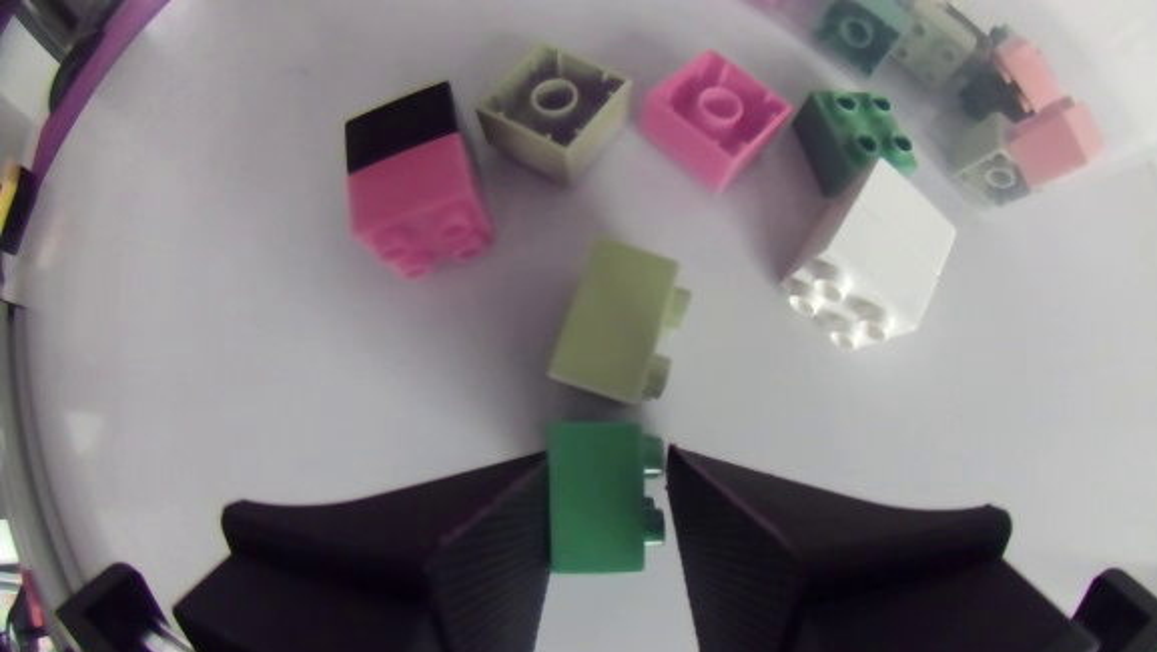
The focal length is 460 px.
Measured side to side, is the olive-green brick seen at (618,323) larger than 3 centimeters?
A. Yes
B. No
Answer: B
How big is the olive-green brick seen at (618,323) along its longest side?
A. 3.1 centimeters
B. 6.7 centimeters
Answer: A
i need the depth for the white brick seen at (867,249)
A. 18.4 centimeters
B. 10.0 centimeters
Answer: B
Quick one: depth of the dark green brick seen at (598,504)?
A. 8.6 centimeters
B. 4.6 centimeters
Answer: A
